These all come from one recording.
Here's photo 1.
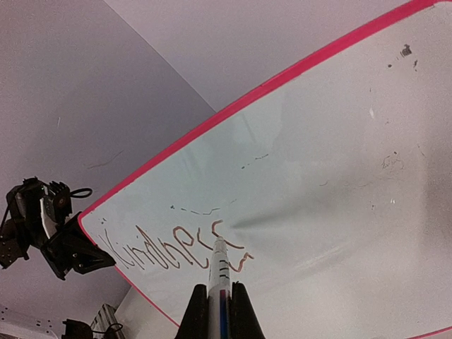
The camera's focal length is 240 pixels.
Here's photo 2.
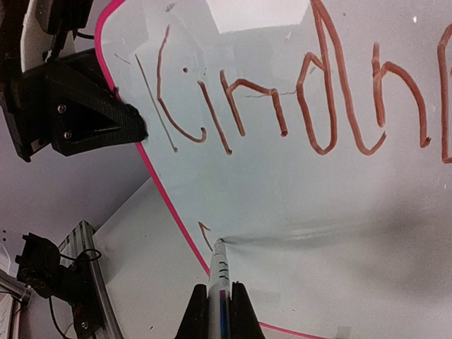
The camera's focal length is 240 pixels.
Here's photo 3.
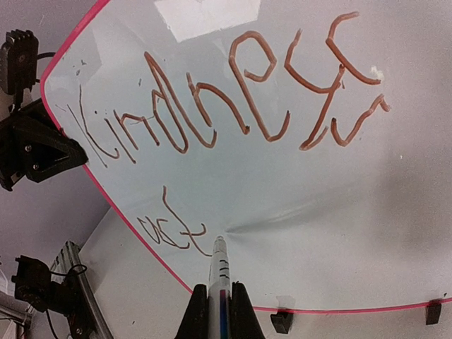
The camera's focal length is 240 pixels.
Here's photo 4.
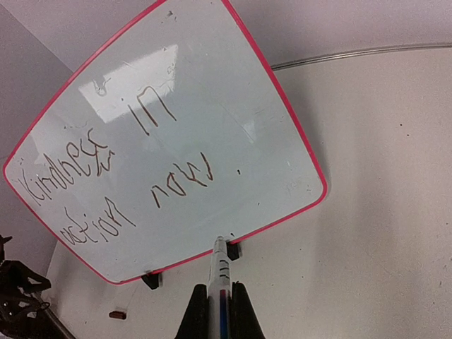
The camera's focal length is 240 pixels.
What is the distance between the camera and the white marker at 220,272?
10.9 cm
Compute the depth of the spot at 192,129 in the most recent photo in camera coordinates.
24.2 cm
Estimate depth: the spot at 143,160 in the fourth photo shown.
26.0 cm
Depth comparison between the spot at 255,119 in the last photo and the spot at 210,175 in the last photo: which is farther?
The spot at 210,175 in the last photo
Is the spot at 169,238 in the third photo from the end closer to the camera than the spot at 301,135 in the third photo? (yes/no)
No
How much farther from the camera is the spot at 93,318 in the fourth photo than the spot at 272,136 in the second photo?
31.1 cm
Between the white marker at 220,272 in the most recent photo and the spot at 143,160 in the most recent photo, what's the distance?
18.3 cm
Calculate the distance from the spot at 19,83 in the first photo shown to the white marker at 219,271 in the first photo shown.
73.1 cm
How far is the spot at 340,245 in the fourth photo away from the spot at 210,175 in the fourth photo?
18.9 cm
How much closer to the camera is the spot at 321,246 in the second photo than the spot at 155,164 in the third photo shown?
3.5 cm
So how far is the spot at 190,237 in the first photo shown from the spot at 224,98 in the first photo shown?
65.9 cm
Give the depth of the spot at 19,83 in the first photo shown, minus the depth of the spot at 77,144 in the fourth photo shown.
24.1 cm
